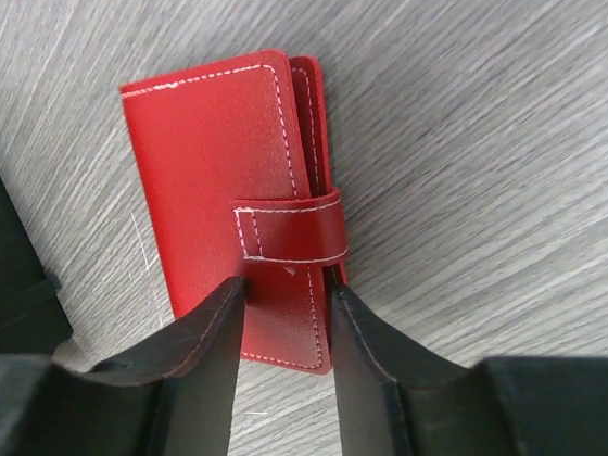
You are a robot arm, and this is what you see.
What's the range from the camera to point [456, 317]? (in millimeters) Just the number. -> 141
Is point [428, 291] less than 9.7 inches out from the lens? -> yes
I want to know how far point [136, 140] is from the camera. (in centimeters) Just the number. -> 14.9
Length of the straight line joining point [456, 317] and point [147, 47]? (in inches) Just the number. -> 6.1
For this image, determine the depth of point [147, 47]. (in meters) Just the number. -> 0.167
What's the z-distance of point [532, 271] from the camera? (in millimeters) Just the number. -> 127
